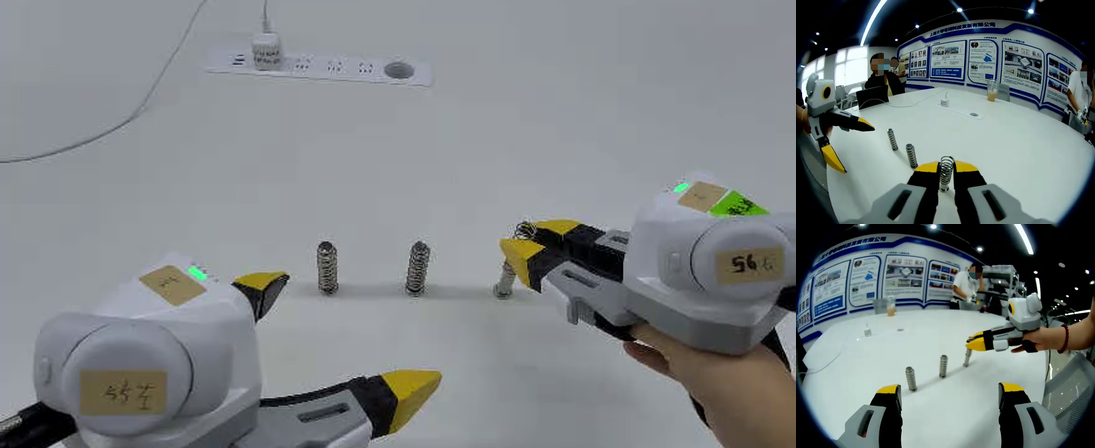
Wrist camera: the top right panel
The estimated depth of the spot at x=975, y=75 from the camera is 6.7 feet.
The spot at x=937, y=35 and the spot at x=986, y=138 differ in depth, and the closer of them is the spot at x=986, y=138.
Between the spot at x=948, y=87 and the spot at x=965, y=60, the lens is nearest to the spot at x=965, y=60.
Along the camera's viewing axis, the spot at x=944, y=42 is 7.1 feet out.
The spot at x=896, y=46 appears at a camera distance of 11.6 feet.
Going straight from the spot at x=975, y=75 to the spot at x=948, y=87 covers 2.8 feet.
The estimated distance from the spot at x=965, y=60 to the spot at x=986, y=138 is 7.4 feet.
